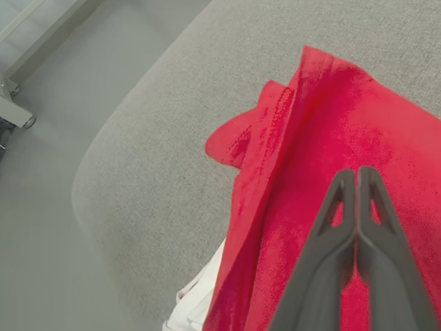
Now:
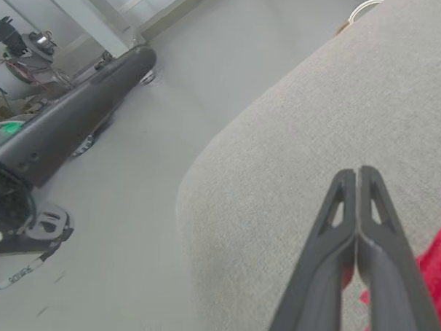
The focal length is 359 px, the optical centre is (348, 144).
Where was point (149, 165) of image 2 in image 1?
[51, 209]
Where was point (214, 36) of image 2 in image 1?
[94, 62]
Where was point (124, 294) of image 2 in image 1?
out of view
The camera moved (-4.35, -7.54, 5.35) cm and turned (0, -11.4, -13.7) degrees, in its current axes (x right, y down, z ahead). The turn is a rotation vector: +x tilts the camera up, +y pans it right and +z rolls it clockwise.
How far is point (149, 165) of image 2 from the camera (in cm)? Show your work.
Match in image 1: (51, 209)
Lens distortion: too large to triangulate
Estimated depth ≈ 141.8 cm
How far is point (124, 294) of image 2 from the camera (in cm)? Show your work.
Match in image 1: out of view, so can't triangulate
Estimated depth ≈ 101.8 cm
